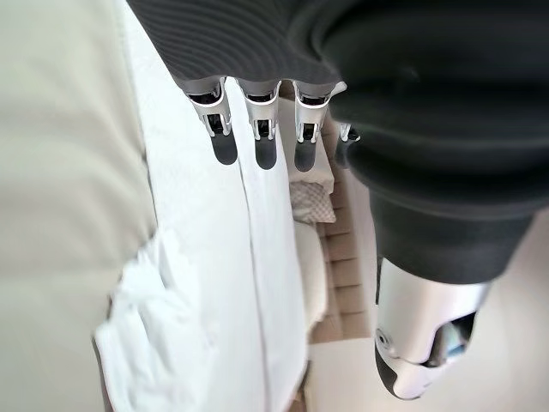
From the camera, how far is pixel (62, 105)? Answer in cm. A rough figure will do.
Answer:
That's 30 cm.
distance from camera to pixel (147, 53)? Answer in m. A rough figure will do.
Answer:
Roughly 0.47 m.
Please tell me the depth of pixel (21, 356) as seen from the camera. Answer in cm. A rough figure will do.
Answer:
Pixel (21, 356) sits about 22 cm away.
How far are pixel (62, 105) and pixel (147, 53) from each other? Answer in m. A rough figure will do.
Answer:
Estimated: 0.24 m.
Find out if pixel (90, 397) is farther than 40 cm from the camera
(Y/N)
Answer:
N
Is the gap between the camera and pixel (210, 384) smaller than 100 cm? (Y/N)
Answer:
Y
